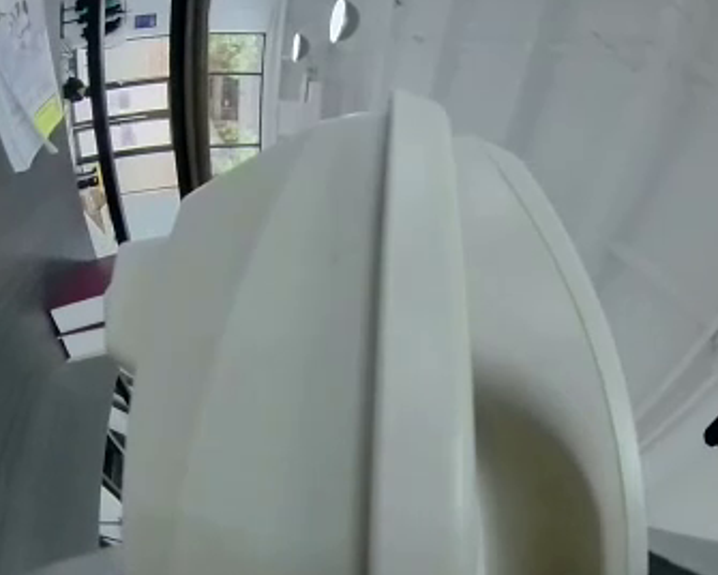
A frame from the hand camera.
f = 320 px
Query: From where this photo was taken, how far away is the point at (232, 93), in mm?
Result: 6679 millimetres.
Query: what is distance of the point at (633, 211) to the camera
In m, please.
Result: 2.038 metres.
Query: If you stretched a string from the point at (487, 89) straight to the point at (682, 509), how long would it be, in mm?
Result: 4410 millimetres.
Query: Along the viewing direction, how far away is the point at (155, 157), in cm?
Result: 688.1 centimetres.
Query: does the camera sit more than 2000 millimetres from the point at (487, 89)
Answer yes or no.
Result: Yes.
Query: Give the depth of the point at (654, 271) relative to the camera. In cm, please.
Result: 185.4 centimetres.
